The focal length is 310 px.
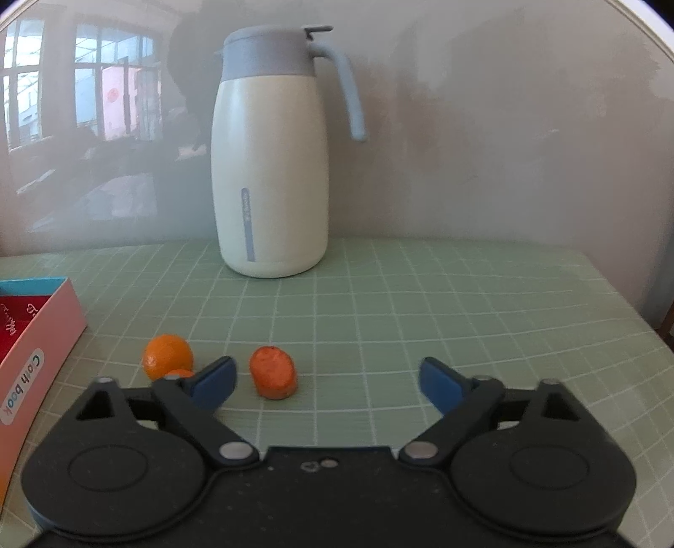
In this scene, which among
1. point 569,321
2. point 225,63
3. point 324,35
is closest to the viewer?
point 225,63

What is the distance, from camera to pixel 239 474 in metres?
0.049

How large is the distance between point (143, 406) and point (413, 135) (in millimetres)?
401

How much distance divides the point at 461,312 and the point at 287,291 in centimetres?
17.2

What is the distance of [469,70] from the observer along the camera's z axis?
310mm

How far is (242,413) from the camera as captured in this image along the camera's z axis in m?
0.189

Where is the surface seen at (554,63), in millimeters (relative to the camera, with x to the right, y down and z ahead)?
(336, -334, 284)

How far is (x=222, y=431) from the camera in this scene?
0.206ft

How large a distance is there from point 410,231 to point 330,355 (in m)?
0.261

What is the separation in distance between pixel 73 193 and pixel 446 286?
57.1 centimetres

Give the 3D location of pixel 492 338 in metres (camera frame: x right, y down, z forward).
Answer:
(0.144, 0.045, 0.251)

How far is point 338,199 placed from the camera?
40.5 cm

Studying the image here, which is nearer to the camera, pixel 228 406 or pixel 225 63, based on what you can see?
pixel 228 406

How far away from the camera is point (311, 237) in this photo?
322mm

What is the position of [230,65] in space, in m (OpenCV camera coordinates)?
(-0.094, -0.208, 0.230)

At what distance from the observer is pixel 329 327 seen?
10.43 inches

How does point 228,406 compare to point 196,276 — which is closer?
point 228,406

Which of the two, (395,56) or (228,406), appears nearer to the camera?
(228,406)

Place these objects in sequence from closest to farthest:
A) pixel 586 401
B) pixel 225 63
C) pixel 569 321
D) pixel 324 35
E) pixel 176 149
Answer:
pixel 586 401 → pixel 225 63 → pixel 569 321 → pixel 324 35 → pixel 176 149

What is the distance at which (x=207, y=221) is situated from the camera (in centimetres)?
41.4

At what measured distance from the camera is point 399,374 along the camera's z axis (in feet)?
0.725

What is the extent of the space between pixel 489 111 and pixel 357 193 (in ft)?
0.730

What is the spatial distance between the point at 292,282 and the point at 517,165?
36.1 centimetres
